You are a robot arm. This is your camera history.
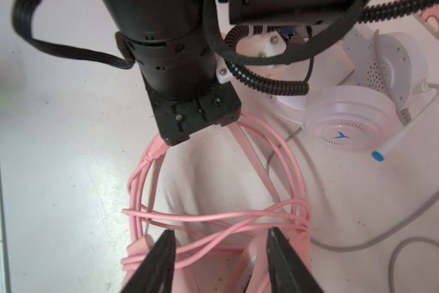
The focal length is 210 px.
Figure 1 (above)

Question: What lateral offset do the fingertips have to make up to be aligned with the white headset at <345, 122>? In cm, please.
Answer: right by 13.3

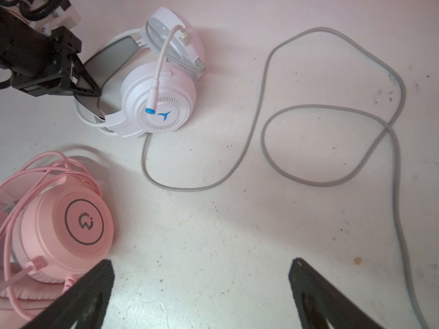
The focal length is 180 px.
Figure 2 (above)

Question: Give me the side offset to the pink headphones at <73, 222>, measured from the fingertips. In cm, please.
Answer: left by 13.6

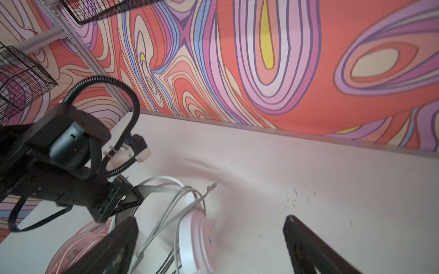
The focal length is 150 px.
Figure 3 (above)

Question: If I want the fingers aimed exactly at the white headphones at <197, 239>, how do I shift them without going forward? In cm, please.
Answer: left by 1.7, down by 13.5

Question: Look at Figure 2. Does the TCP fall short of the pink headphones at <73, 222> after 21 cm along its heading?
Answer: no

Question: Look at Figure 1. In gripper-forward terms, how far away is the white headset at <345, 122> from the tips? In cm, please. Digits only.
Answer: 13.1

